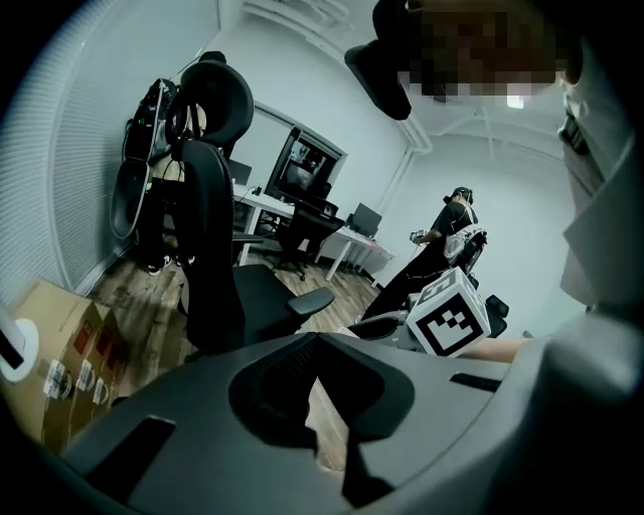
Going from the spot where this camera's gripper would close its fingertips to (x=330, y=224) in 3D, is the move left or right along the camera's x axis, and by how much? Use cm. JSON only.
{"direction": "right", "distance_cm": 10.2}

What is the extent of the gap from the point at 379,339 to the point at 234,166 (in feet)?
6.495

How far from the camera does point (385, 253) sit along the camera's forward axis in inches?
94.89

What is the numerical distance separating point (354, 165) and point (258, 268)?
6.932ft

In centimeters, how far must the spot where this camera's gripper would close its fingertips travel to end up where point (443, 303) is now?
10.7

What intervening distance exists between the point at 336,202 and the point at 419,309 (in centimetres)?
237.2

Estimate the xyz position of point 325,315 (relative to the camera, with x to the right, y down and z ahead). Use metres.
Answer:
(0.064, 0.609, 1.528)

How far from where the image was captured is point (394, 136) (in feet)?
6.675

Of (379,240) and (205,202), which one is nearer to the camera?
(205,202)

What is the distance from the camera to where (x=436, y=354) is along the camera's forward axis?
112mm

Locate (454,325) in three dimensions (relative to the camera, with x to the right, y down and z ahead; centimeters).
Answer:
(12.4, 6.3, 10.5)

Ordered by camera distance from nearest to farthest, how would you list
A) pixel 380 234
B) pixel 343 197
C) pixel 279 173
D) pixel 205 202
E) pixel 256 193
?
pixel 205 202 < pixel 256 193 < pixel 279 173 < pixel 343 197 < pixel 380 234

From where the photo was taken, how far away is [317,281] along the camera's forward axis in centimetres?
208.1

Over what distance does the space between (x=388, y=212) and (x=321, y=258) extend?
1639mm

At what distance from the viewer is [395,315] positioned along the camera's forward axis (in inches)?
8.81

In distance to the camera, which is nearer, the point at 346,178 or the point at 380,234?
the point at 346,178

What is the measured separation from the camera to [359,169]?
2156mm

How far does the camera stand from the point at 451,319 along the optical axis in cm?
10.8

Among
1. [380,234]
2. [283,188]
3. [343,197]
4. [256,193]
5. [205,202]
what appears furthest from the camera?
[380,234]

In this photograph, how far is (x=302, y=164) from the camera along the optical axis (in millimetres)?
2012

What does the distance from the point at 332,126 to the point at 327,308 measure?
2364mm

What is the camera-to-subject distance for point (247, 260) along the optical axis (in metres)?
1.725

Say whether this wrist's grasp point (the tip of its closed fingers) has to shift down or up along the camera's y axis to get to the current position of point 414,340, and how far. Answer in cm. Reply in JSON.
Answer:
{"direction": "down", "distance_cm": 3.9}

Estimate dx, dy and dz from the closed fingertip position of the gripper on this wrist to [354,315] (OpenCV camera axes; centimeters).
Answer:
(42.9, 66.5, 166.8)

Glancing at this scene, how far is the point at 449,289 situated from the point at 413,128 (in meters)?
3.053

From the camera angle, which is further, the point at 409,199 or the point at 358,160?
the point at 409,199

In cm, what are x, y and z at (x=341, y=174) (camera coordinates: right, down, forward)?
(33.5, -125.3, 209.9)
